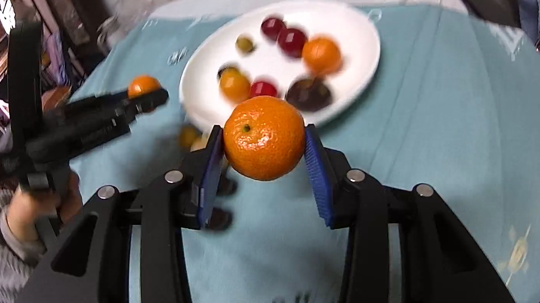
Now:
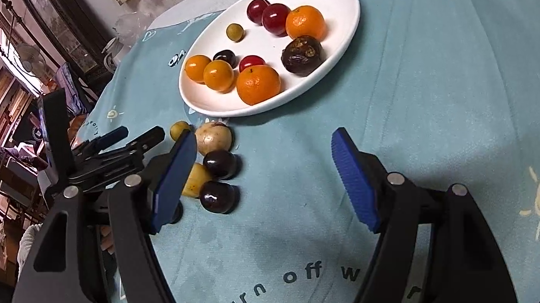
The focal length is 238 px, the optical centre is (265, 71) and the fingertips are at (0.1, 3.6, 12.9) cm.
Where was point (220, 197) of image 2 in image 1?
[215, 217]
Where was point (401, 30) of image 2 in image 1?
[417, 80]
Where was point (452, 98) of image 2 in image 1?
[456, 157]
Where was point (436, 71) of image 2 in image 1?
[444, 127]
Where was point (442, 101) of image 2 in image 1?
[447, 158]
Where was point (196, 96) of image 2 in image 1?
[196, 102]
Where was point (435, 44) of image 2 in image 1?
[447, 100]
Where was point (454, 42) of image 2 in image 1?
[464, 102]
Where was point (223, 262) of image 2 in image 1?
[209, 280]
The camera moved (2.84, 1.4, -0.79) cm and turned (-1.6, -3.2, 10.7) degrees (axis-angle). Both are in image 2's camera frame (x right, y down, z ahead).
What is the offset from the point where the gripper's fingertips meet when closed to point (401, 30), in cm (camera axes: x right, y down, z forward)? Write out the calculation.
In image 1: (417, 80)
Lens distortion: too large to triangulate
Depth by eye ≈ 19.9 cm
Right of the camera ≈ 13.0 cm
Down from the camera ≈ -4.0 cm
Offset = (right, down, depth) - fingertips = (13.0, -4.0, 19.9) - (0.1, 3.6, 12.9) = (12.9, -7.6, 7.0) cm
If I closed now, would that point be between the fingertips? no
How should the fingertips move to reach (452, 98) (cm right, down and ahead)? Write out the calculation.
In image 1: (456, 157)
Lens distortion: too large to triangulate
Depth by eye ≈ 13.3 cm
Right of the camera ≈ 13.6 cm
Down from the camera ≈ 2.0 cm
Offset = (right, down, depth) - fingertips = (13.6, 2.0, 13.3) - (0.1, 3.6, 12.9) = (13.5, -1.6, 0.4) cm
If I closed now, would that point be between the fingertips? no
